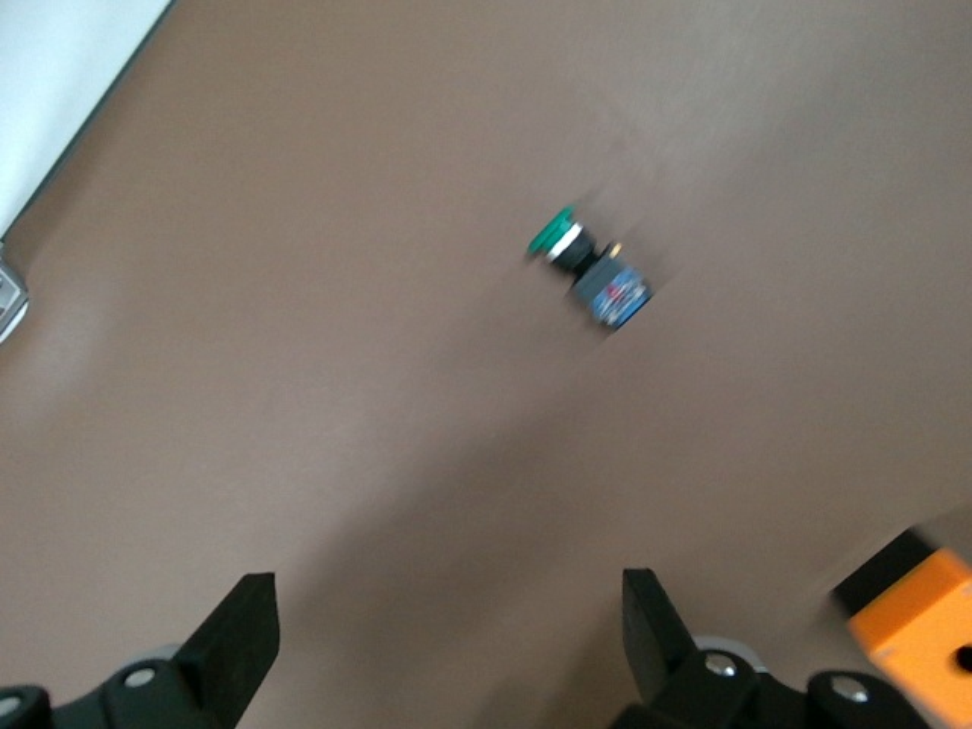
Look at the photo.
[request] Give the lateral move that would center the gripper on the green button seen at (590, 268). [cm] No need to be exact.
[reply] 8 cm right
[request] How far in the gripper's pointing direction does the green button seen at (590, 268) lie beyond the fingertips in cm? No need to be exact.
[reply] Roughly 22 cm
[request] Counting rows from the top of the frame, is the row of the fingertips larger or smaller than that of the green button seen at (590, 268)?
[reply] Larger
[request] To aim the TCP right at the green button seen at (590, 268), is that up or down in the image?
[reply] Up
